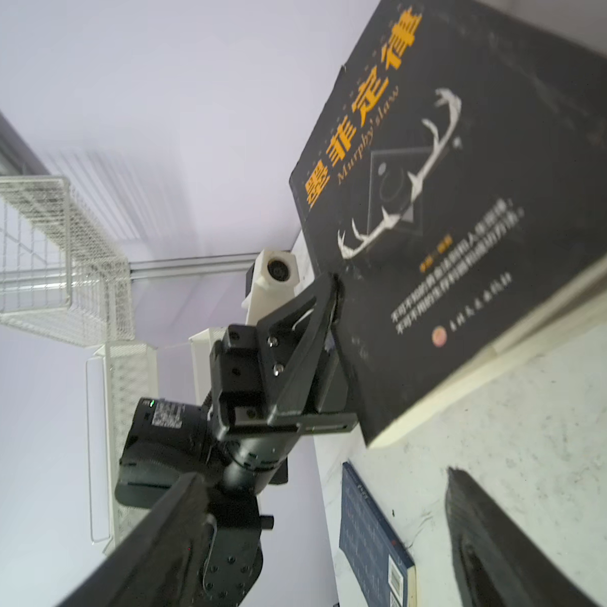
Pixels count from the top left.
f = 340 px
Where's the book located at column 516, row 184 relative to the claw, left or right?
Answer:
Right
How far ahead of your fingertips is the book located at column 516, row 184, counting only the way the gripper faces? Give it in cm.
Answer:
5.8 centimetres
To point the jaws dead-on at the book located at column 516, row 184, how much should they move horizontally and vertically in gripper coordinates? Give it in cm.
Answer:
6.9 centimetres to the right, 6.6 centimetres up
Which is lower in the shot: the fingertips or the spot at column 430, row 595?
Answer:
The spot at column 430, row 595
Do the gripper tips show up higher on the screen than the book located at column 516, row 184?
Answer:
No
